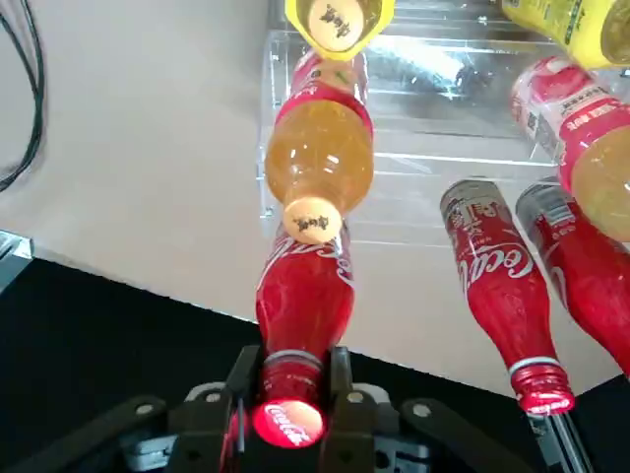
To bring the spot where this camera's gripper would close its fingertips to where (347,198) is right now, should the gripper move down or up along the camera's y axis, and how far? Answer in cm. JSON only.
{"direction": "up", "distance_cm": 7.4}

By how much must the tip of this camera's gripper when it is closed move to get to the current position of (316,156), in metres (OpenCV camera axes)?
(0.008, -0.097, 0.049)

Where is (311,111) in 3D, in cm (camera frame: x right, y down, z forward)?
(-0.3, -7.6, 22.4)

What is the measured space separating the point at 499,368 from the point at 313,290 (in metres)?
0.763

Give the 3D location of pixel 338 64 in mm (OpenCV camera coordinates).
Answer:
(16, -135, 289)

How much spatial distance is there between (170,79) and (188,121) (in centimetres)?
5.2

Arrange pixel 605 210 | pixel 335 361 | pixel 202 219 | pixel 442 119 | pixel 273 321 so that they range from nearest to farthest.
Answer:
pixel 335 361, pixel 273 321, pixel 605 210, pixel 442 119, pixel 202 219

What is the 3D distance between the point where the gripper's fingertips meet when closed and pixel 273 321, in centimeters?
2.0

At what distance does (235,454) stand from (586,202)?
0.243 m

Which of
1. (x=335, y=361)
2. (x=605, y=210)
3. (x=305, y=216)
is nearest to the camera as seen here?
(x=335, y=361)

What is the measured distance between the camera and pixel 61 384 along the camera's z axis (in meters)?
0.584

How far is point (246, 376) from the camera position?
4.87 inches

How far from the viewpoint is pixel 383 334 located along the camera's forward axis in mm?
738

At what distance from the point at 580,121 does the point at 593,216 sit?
0.220ft

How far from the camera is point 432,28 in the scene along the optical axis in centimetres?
38.5

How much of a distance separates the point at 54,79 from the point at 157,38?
0.147 meters

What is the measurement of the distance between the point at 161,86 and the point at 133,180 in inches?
6.12

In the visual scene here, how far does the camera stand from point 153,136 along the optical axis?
49.1cm

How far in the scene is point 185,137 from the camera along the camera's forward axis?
0.488m

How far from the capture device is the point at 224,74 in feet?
1.417

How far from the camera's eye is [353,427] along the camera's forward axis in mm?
92

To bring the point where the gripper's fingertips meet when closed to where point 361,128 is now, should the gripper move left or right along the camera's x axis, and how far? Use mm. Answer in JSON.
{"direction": "right", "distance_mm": 36}

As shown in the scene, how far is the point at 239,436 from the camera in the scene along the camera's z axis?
0.119m

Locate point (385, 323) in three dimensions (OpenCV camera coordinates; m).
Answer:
(0.128, 0.152, 0.714)

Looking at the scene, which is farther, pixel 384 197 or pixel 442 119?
pixel 442 119

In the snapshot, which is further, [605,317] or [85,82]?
[85,82]

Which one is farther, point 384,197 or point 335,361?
point 384,197
